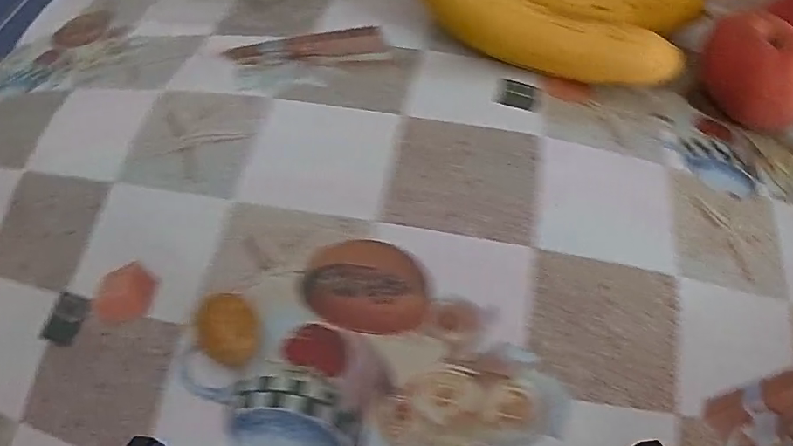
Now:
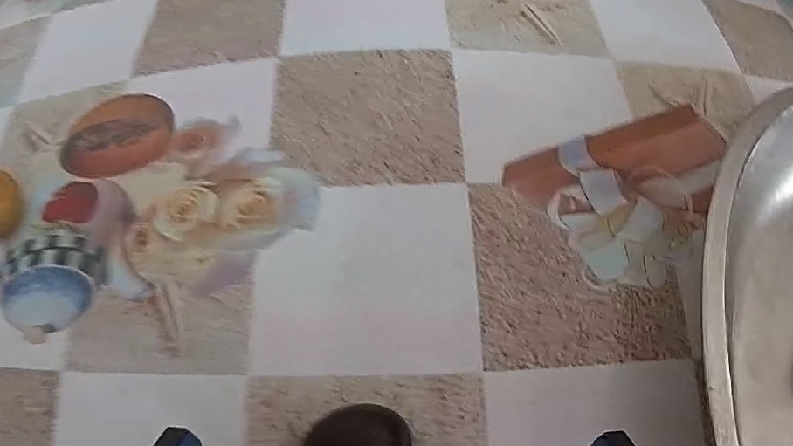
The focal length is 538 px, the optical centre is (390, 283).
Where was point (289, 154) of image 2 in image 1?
[542, 357]
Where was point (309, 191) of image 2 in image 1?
[559, 401]
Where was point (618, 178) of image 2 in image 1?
[778, 420]
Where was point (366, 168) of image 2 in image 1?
[605, 386]
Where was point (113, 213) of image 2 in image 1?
[369, 376]
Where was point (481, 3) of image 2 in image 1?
[700, 226]
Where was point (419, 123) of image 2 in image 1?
[649, 350]
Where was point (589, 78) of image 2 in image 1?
[771, 319]
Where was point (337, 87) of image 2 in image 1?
[585, 297]
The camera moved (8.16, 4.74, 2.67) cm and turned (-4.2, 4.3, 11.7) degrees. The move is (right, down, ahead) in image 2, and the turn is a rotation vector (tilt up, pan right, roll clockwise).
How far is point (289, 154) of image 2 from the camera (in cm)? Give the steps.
In image 1: (542, 357)
Lens distortion: small
With the camera's turn undone = (542, 357) rotated by (4.2, -4.3, -11.7) degrees = (506, 289)
Shift in x = 506 - 289 = 217 px
Pixels from centre = 506 - 390 = 116 px
Depth = (focal length * move right - pixels from centre * move ahead) / shift = (538 * 8.16 - 116 * 2.67) / 217 = (4390.08 - 309.72) / 217 = 4080.36 / 217 = 18.8 cm
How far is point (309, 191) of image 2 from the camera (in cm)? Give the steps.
In image 1: (559, 401)
Lens distortion: too large to triangulate
Estimated depth ~ 17.2 cm
